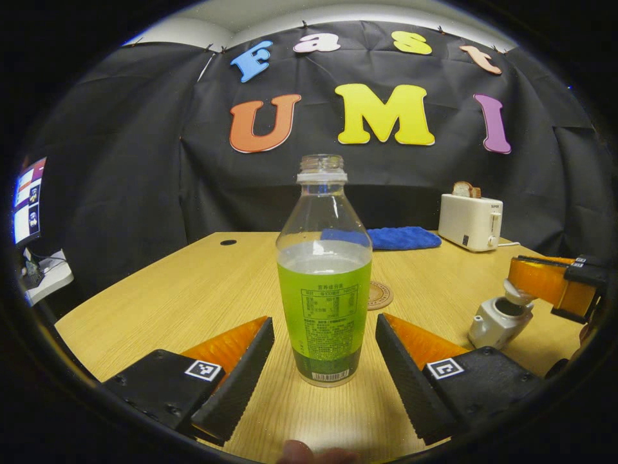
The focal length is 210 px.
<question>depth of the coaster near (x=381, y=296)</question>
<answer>roughly 28.1 centimetres</answer>
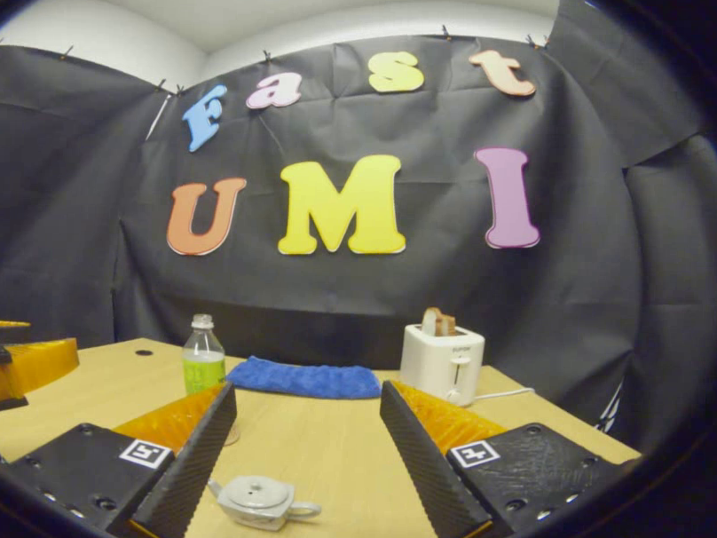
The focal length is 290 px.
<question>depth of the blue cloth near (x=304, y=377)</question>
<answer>roughly 60.8 centimetres</answer>
